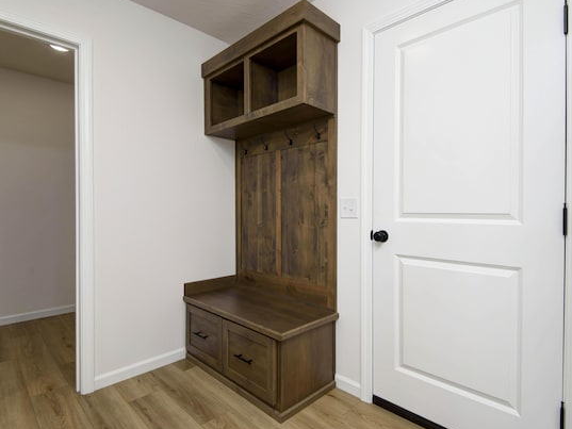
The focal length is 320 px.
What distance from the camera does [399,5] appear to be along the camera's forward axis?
170 cm

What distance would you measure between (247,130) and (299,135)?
42 centimetres

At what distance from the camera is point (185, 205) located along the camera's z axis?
2429mm

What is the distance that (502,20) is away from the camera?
1.37 metres

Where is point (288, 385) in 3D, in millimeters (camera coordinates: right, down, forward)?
(12, 910, 1719)

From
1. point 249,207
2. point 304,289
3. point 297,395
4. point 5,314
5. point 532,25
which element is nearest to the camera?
point 532,25

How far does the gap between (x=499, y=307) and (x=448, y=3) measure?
1.41 metres

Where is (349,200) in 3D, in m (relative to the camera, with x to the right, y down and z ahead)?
(0.38, -0.08, 1.91)

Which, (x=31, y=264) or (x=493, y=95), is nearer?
(x=493, y=95)

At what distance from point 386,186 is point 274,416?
1.35 m

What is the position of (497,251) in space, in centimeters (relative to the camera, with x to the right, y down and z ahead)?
(92, 16, 139)

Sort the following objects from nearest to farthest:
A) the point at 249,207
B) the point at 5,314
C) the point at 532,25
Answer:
1. the point at 532,25
2. the point at 249,207
3. the point at 5,314

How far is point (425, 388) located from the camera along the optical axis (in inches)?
63.5

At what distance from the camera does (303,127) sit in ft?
7.12

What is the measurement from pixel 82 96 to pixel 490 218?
2.29 meters

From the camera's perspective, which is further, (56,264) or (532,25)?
(56,264)

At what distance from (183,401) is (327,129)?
5.94ft

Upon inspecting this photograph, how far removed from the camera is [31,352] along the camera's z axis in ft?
8.18

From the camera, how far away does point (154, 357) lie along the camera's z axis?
2.26 meters

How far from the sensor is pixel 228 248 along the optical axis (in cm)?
270

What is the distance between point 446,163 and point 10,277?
391 centimetres

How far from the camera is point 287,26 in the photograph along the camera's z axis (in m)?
1.82

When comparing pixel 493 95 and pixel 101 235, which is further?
pixel 101 235
